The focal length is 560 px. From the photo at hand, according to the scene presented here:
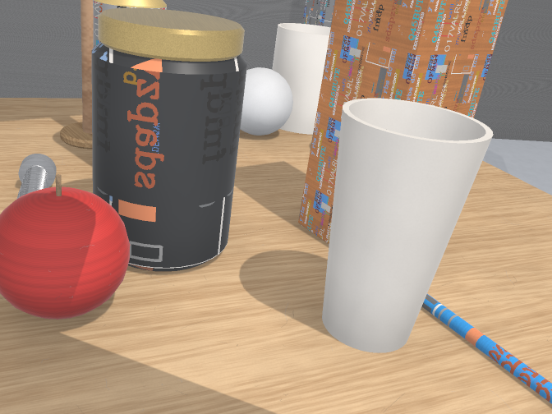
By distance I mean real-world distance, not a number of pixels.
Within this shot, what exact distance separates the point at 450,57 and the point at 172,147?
162 millimetres

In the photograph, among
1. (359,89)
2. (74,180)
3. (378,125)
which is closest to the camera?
(378,125)

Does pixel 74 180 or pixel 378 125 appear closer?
pixel 378 125

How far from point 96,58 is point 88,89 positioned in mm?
211

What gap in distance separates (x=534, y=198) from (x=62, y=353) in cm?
42.8

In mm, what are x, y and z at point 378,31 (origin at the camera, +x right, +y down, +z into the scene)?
(57, -99, 317)

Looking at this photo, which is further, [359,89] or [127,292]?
[359,89]

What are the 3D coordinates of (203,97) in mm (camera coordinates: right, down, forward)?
(-37, -55, 279)

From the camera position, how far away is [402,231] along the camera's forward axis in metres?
0.246

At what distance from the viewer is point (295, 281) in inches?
13.09

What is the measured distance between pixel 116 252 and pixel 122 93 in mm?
80

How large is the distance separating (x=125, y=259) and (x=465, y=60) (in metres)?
0.220

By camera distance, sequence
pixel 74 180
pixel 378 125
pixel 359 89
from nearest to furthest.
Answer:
1. pixel 378 125
2. pixel 359 89
3. pixel 74 180

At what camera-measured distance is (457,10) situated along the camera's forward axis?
304 mm

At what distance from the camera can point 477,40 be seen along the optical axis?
0.324 metres

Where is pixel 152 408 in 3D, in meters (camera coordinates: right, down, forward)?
(-0.051, 0.084, 0.228)

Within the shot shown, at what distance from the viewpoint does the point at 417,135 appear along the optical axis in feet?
0.940

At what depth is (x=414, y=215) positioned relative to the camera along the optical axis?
242mm

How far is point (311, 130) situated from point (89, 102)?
0.236 metres

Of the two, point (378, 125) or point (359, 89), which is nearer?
point (378, 125)

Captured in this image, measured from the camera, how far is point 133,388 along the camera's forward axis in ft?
0.776

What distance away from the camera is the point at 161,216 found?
0.300 metres

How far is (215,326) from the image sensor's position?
0.929ft
